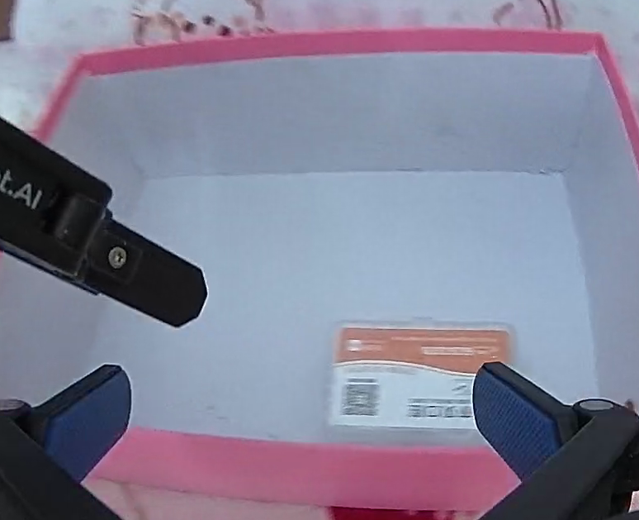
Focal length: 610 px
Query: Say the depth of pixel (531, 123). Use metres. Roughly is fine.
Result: 0.33 m
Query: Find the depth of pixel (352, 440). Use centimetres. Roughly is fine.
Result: 27 cm
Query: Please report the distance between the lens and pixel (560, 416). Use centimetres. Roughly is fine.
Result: 10 cm
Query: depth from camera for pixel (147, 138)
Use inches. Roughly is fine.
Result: 14 in
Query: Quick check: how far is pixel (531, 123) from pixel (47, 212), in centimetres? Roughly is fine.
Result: 28 cm
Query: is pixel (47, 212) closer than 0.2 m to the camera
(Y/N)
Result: Y
